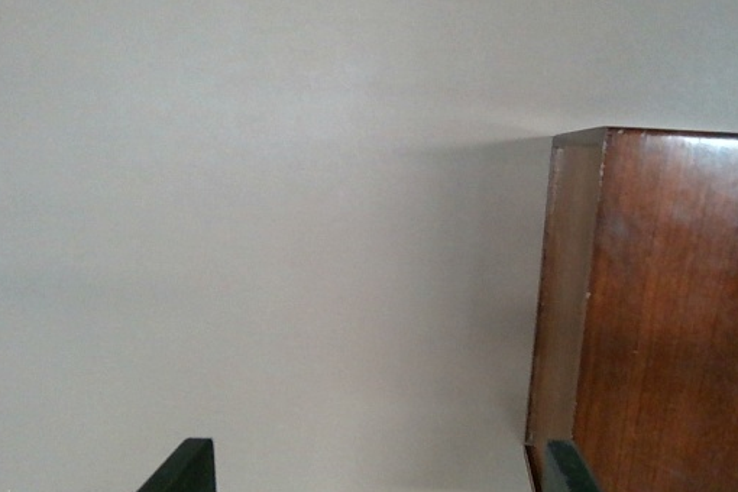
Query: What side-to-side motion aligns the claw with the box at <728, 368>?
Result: 22.9 cm to the right
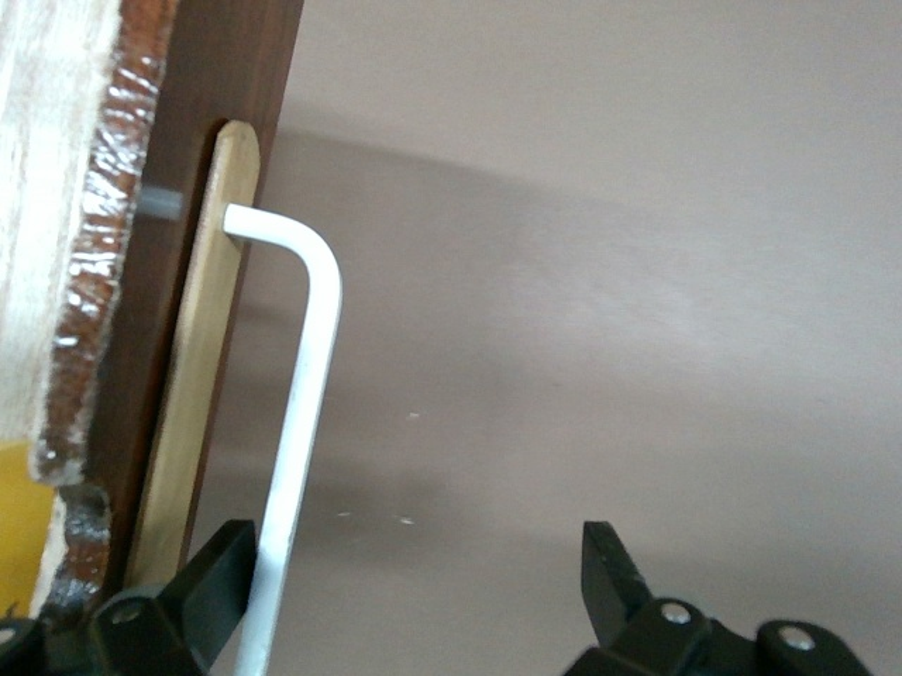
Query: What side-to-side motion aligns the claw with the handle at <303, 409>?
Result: 2.5 cm to the left
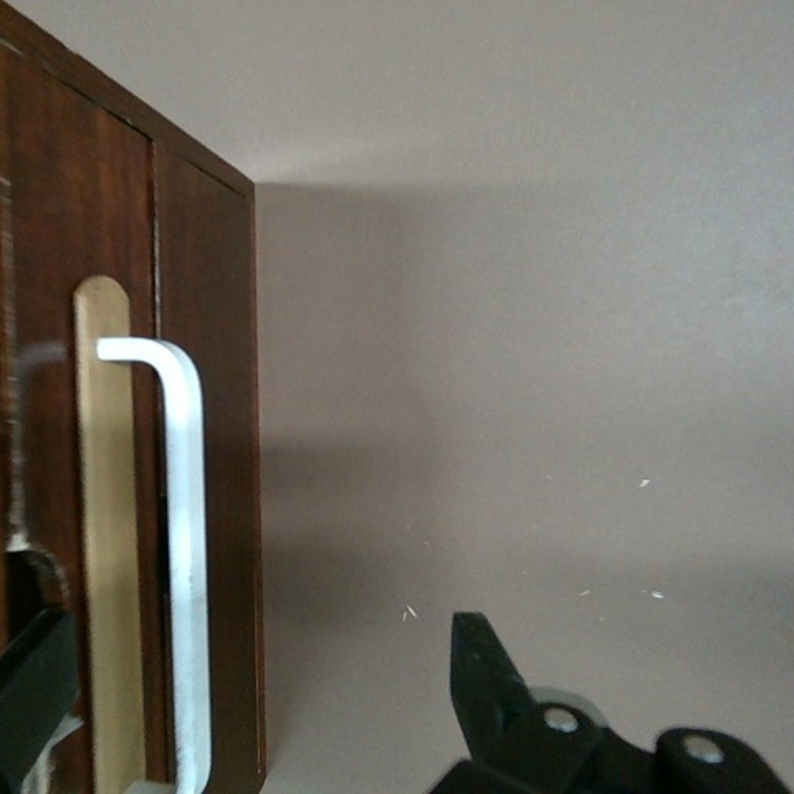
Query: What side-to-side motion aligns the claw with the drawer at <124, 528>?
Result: 4.8 cm to the left
